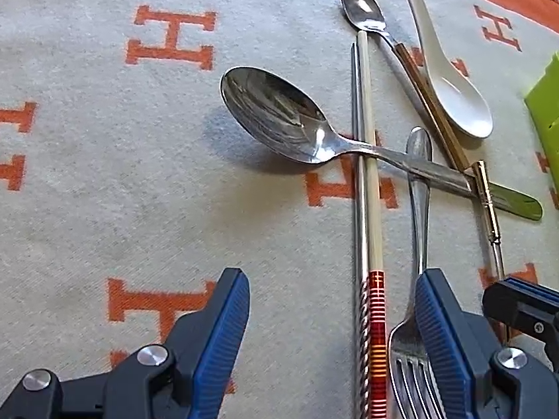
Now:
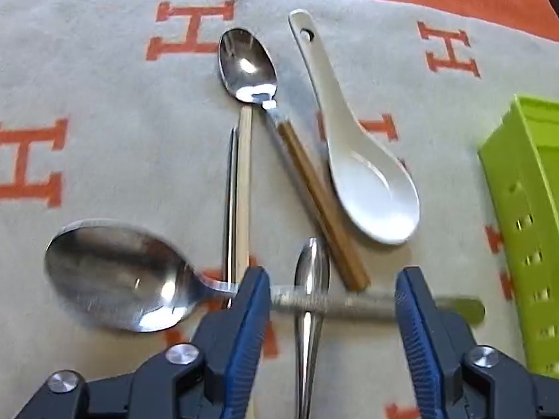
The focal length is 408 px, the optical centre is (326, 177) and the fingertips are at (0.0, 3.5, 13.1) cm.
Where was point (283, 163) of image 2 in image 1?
[395, 72]
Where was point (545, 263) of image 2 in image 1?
out of view
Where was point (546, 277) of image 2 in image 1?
out of view
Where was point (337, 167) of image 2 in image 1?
[434, 83]
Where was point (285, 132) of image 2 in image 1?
[401, 50]
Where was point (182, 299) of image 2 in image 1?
[330, 145]
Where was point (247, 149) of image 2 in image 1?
[366, 58]
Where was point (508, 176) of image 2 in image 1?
[550, 116]
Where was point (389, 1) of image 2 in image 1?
out of view
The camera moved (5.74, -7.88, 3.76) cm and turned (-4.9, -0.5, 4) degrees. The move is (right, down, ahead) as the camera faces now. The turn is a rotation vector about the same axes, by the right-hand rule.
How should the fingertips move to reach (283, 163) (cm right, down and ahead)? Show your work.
Same point in image 1: (395, 72)
Lens distortion: small
Corrected for the turn = (395, 72) rotated by (4.9, 0.5, -4) degrees = (392, 29)
Parallax in y = 29 - 163 = -134 px
Pixels from centre = 29 - 177 = -148 px
Depth = (focal length * move down - pixels from centre * move ahead) / parallax = (408 * (-7.88) - (-148) * 3.76) / (-134) = (-3215.04 - (-556.48)) / (-134) = -2658.56 / (-134) = 19.8 cm
Right of the camera = (x - centre x) * depth / focal length = (283 - 326) * 19.8 / 408 = -2.1 cm
Down from the camera = (y - centre y) * depth / focal length = (163 - 177) * 19.8 / 408 = -0.7 cm
From the fingertips = (right, down, depth) - fingertips = (-2.1, -0.7, 19.8) - (0.0, 3.5, 13.1) = (-2.1, -4.2, 6.7) cm
If I closed now, would that point be between the fingertips? no
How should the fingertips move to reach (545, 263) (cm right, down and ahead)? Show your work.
Same point in image 1: out of view, so can't triangulate
Depth by eye ~ 18.5 cm
Right of the camera ~ 11.3 cm
Down from the camera ~ 4.4 cm
From the fingertips = (right, down, depth) - fingertips = (11.3, 4.4, 18.5) - (0.0, 3.5, 13.1) = (11.3, 0.9, 5.4) cm
If I closed now, would that point be between the fingertips? no
